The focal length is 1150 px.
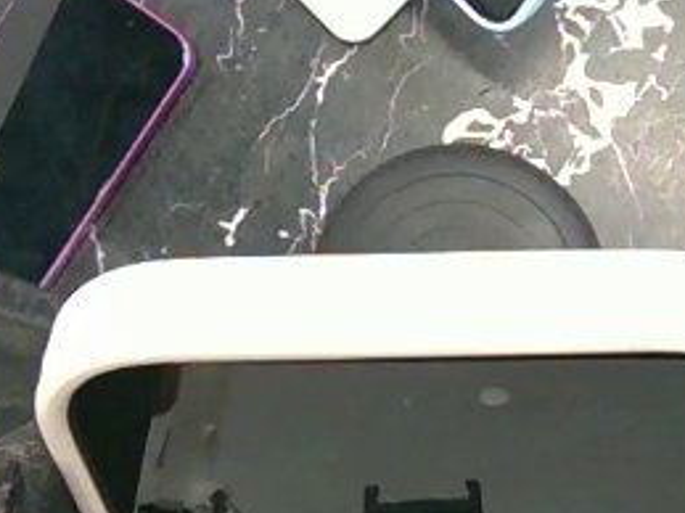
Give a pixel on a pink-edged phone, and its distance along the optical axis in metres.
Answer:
[48, 109], 0.456 metres

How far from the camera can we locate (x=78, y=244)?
1.513ft

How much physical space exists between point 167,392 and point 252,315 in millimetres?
14

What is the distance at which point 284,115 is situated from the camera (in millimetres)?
448

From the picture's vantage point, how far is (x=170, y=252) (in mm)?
458

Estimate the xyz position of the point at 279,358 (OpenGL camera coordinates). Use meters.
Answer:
(-0.005, -0.009, -0.105)

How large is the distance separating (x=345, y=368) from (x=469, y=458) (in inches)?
0.70

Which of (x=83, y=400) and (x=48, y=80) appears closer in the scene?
(x=83, y=400)

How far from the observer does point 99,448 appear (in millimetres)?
118

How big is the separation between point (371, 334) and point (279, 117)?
0.353 meters

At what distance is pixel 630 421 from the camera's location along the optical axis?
110 mm

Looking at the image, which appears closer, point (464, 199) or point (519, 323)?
point (519, 323)

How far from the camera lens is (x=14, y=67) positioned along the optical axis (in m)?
0.458

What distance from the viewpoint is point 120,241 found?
0.461 metres

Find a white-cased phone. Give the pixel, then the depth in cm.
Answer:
[429,308], 10.3 cm

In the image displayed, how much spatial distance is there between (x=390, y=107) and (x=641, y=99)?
0.096 metres

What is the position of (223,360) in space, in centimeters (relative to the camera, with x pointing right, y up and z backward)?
(-1.1, -1.0, -10.7)

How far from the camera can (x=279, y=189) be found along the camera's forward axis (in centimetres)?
45.0
